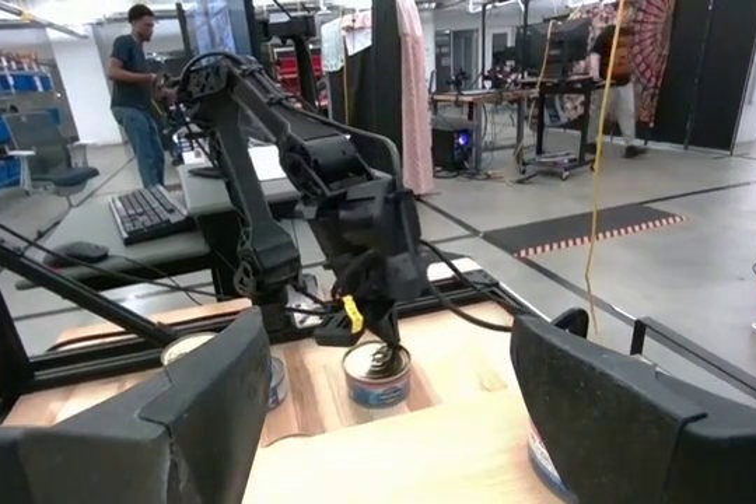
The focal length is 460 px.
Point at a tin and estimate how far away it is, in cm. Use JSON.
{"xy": [377, 370], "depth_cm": 55.8}
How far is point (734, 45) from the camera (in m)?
4.39
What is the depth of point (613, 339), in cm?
204.9
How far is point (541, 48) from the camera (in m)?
4.16
